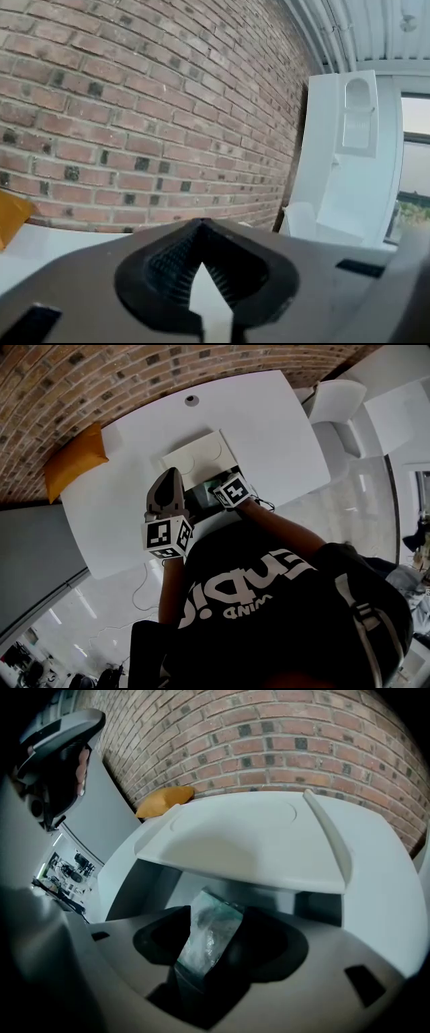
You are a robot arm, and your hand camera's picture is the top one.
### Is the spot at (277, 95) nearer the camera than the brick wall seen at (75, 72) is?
No

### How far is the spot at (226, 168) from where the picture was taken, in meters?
0.673 m, roughly.

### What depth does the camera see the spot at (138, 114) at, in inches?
That's 14.7 in.

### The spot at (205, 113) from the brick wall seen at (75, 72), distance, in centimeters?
Around 43.3 cm, point to point.

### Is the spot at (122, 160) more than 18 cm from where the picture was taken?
Yes

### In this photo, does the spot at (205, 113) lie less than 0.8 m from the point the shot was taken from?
Yes

